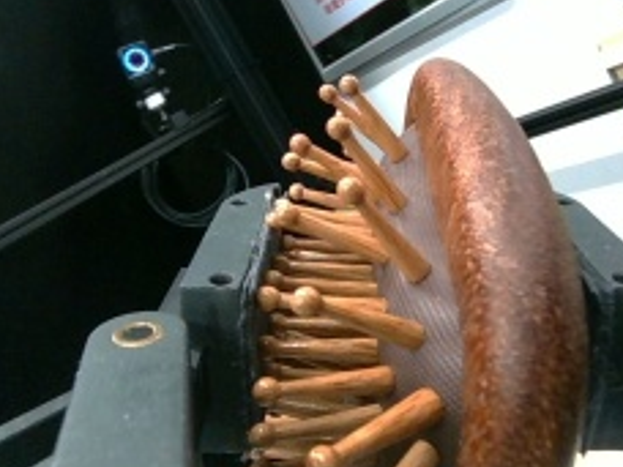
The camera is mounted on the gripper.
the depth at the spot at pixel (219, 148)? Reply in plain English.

In camera coordinates, the spot at pixel (219, 148) has a depth of 5.1 ft.

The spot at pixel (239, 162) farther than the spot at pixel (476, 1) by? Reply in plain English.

The range offset of the spot at pixel (239, 162) beyond the spot at pixel (476, 1) is 0.9 ft.

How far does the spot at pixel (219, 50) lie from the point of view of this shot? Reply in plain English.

The estimated depth of the spot at pixel (219, 50) from the camera is 4.7 ft.

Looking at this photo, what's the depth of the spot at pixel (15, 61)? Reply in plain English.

The estimated depth of the spot at pixel (15, 61) from the camera is 4.2 ft.

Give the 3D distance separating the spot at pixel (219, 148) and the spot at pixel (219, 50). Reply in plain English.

Going straight from the spot at pixel (219, 148) to the spot at pixel (219, 50) covers 0.8 ft.

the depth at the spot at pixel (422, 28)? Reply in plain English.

The camera sees the spot at pixel (422, 28) at a depth of 4.6 ft.

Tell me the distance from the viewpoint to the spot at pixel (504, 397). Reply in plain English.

Seen from the camera, the spot at pixel (504, 397) lies at a depth of 0.2 ft.

